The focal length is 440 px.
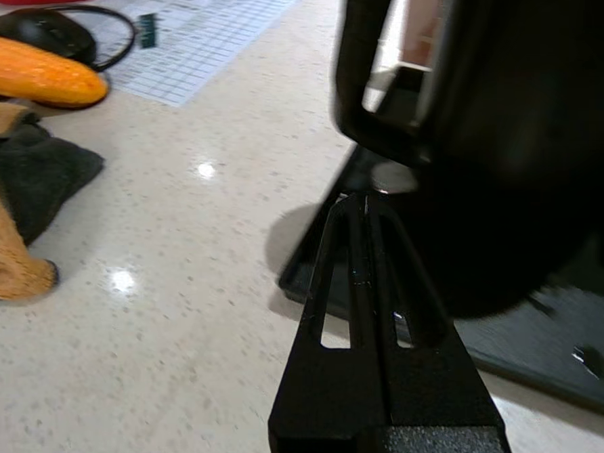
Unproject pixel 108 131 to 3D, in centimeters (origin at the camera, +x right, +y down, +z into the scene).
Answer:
(-15.8, -7.8, 36.9)

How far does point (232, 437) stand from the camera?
225 mm

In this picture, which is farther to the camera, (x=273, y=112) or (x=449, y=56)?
(x=273, y=112)

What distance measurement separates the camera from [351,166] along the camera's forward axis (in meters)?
0.315

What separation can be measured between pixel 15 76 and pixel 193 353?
10.88 inches

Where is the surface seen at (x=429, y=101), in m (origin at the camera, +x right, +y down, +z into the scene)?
(0.073, -0.072, 0.250)

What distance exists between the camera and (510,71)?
206mm

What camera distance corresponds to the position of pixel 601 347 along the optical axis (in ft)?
0.772

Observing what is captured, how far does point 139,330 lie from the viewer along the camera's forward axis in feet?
0.858

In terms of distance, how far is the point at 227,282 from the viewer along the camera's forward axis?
0.278m

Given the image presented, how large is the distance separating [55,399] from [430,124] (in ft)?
0.848

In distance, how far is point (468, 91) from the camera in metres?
0.226

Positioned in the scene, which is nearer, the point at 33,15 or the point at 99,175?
the point at 99,175

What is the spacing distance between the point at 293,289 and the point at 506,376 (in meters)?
0.128

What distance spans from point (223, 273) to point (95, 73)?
0.263 metres

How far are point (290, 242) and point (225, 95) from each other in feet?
0.571

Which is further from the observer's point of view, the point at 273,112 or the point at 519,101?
the point at 273,112

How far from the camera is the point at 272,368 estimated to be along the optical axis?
245 mm

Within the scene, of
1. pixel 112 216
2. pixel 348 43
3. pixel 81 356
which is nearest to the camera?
pixel 348 43

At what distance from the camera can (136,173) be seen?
13.30 inches

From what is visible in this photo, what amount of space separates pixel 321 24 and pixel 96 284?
0.355 meters

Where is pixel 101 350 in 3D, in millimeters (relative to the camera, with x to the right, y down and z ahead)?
(-114, 71, 256)

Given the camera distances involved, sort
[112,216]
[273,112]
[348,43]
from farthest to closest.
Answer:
1. [273,112]
2. [112,216]
3. [348,43]
